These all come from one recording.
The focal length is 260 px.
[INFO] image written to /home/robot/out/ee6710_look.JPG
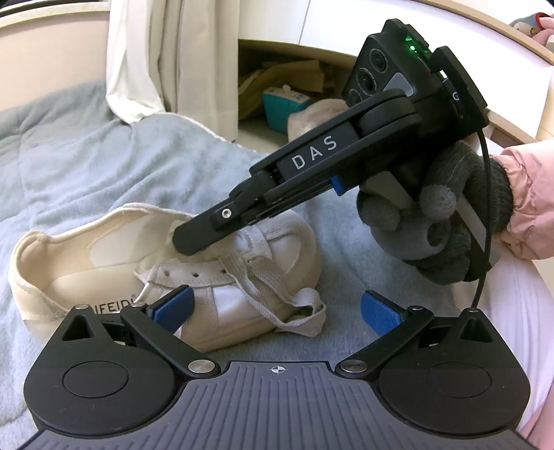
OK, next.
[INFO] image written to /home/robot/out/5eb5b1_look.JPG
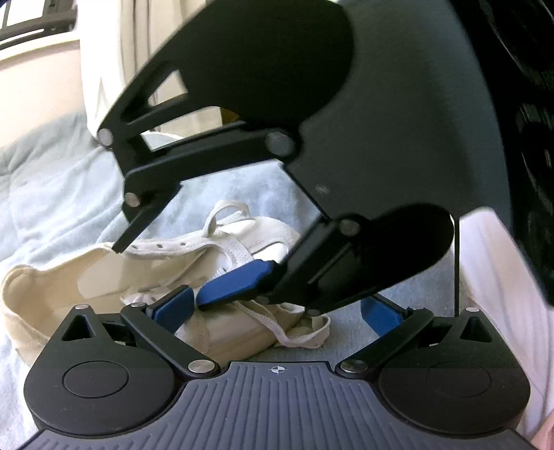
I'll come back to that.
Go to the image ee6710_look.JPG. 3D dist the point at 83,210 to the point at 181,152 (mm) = 212
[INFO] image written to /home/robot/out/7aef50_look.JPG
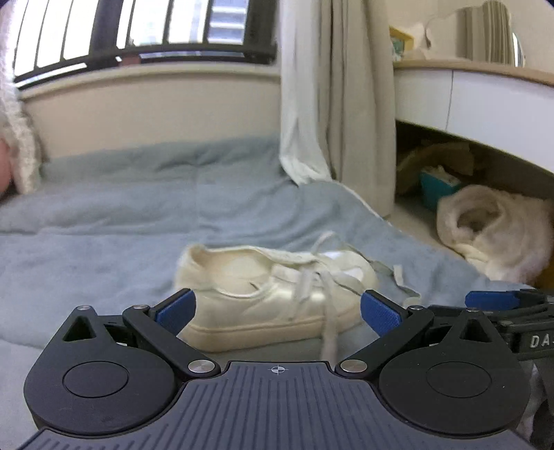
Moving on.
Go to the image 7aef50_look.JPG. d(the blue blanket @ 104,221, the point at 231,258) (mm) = 335
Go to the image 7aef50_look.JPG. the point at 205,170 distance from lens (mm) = 667
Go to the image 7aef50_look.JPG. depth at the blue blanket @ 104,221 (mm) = 416
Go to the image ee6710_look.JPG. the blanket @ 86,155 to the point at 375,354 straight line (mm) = 459
